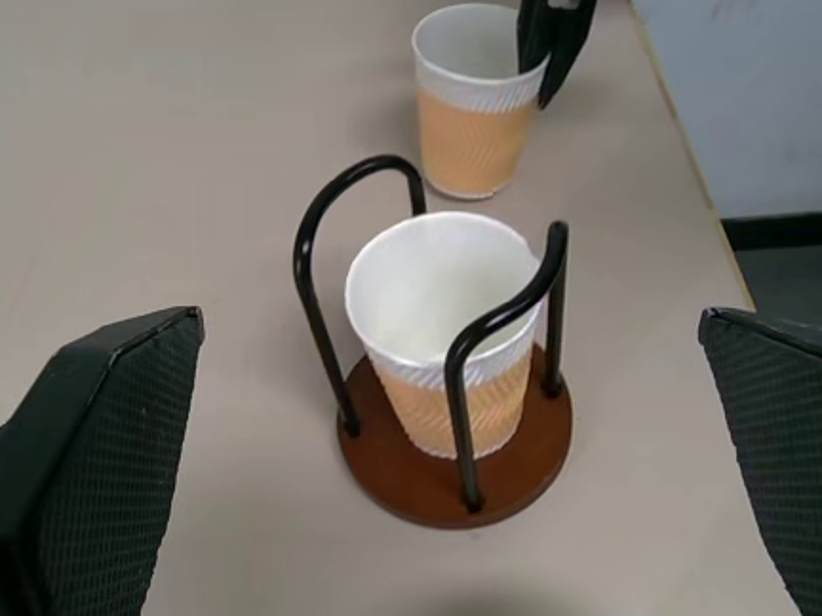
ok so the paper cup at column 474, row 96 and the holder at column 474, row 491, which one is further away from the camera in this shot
Between the paper cup at column 474, row 96 and the holder at column 474, row 491, the greater distance from the camera belongs to the paper cup.
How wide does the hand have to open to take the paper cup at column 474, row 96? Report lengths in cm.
The real width of the paper cup at column 474, row 96 is roughly 5.9 cm.
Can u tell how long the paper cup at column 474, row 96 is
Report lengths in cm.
The object referred to as the paper cup at column 474, row 96 is roughly 10.1 cm long.
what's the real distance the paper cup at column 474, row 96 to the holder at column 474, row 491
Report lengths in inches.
A string stretched from the paper cup at column 474, row 96 to the holder at column 474, row 491 would measure 7.2 in.
